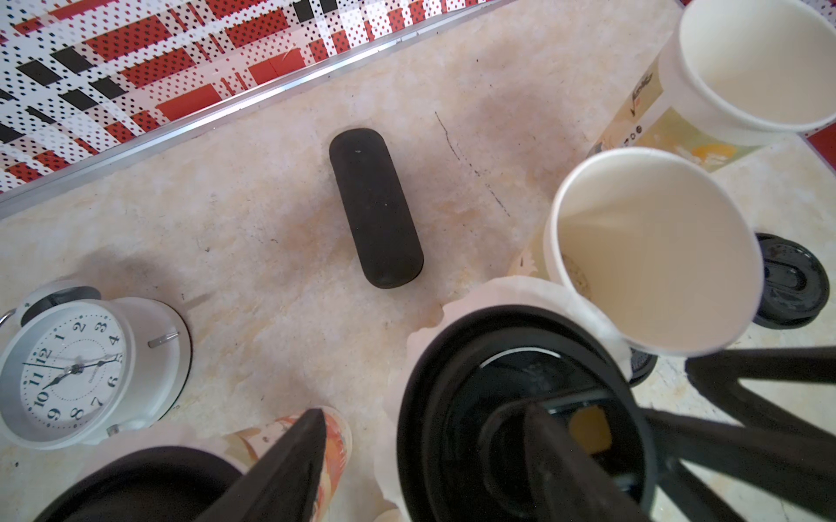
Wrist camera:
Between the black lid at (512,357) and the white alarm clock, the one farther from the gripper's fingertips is the white alarm clock.
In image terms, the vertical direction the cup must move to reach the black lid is down.
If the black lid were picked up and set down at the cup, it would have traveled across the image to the right.
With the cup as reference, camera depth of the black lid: closer.
